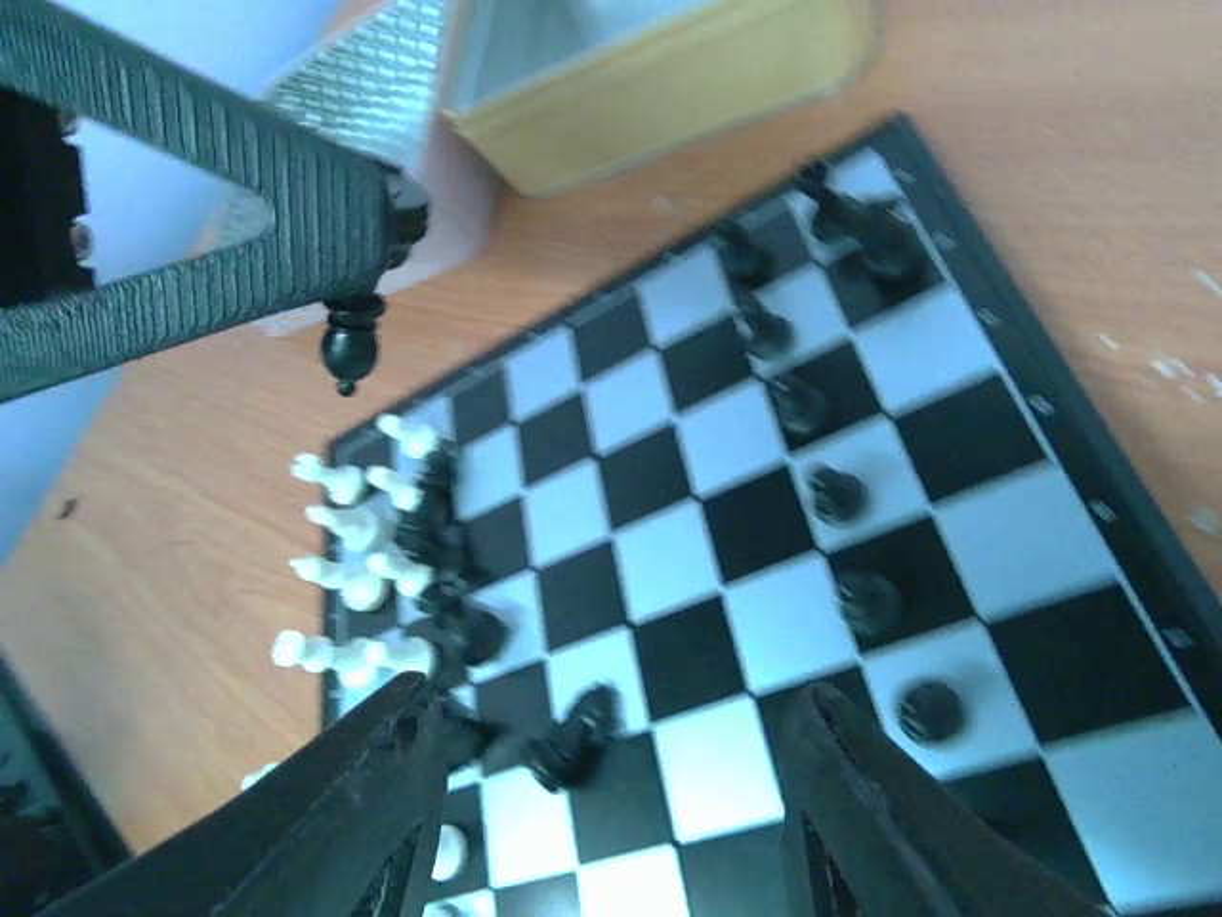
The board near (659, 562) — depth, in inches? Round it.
9 inches
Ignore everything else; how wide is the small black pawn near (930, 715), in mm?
15 millimeters
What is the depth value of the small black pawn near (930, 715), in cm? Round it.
18 centimeters
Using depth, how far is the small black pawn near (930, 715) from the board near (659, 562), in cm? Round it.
9 centimeters
